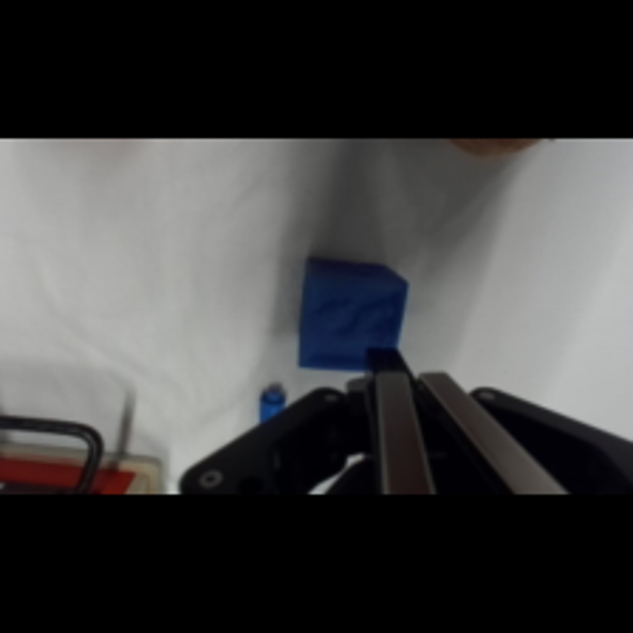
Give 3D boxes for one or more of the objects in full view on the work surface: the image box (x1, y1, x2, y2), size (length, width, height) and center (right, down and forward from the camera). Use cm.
blue cube: [300, 260, 410, 373], [5.6, 5.5, 5.5], [1.9, -0.4, 20.5] cm

